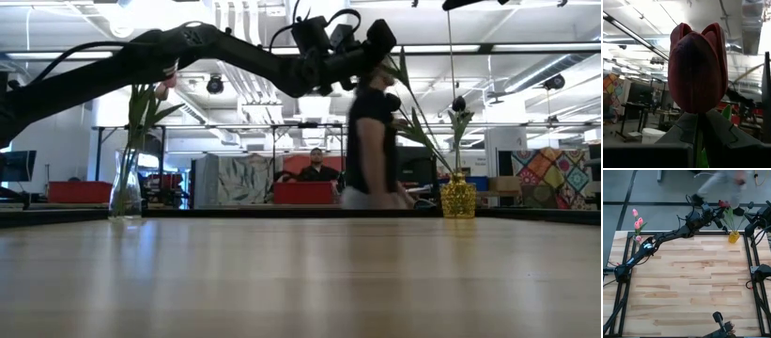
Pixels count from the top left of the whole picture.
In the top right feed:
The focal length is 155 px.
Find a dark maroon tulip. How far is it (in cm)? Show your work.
Position in the image: (697, 76)
Opposite edges: (697, 33), (697, 112)
Span in pixels = 112 - 33 = 79 px
Physical span ≈ 4.0 cm
Distance from the camera = focal length * physical span / span in pixels = 155 * 4.0 / 79 = 7.8 cm
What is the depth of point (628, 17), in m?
3.85
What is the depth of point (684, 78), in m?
0.07
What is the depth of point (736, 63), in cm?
459.9
